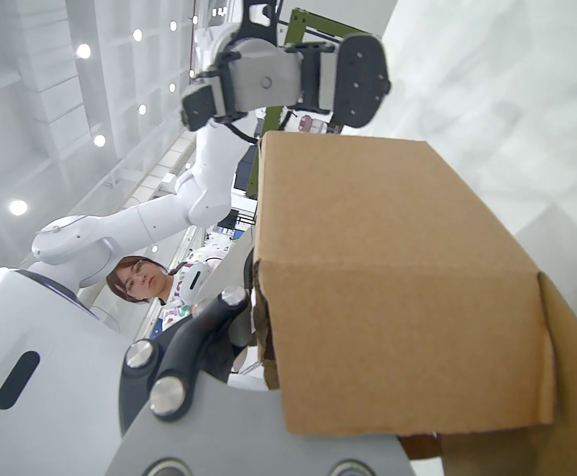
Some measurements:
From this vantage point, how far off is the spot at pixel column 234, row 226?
470.3 centimeters
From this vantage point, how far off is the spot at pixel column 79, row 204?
392.0 centimeters
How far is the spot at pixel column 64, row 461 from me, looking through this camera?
28.2 centimeters
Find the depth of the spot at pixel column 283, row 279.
6.2 centimeters
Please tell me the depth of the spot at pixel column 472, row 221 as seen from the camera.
8.0 centimeters
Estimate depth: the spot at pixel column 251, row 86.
18.0 centimeters
